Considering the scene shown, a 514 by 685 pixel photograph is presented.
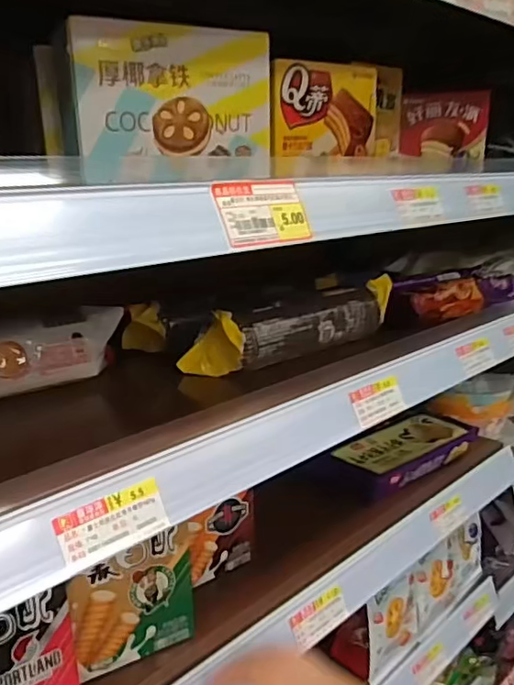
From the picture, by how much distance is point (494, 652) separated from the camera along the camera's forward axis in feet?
3.066

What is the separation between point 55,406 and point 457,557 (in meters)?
0.551

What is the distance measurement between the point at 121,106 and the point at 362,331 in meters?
0.306

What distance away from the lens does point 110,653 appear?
377mm

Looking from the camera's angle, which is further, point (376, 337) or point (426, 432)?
point (426, 432)

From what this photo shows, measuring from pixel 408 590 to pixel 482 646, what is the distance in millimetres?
385

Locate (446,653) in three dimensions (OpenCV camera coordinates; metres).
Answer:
(0.230, 0.380, 0.695)

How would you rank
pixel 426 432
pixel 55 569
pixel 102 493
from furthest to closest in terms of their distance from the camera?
pixel 426 432 > pixel 102 493 > pixel 55 569

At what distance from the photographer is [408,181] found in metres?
0.466

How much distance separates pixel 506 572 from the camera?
2.912 feet

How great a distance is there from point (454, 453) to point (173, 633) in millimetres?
400

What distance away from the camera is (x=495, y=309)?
0.657 metres

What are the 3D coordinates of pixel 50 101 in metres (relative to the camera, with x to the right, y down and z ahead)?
(-0.143, -0.165, 0.392)

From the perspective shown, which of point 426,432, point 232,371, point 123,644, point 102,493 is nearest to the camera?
point 102,493

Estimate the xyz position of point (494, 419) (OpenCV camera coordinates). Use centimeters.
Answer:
(32.1, 10.7, 80.6)

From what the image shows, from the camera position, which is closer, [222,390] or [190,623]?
[190,623]

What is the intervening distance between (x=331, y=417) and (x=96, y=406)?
0.191m

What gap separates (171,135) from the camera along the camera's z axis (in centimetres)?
37.2

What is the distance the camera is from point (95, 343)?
446 millimetres

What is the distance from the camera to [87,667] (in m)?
0.372

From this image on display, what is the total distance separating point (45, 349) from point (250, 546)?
0.251m

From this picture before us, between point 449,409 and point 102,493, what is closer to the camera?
point 102,493

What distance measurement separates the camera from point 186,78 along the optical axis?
37.0 centimetres
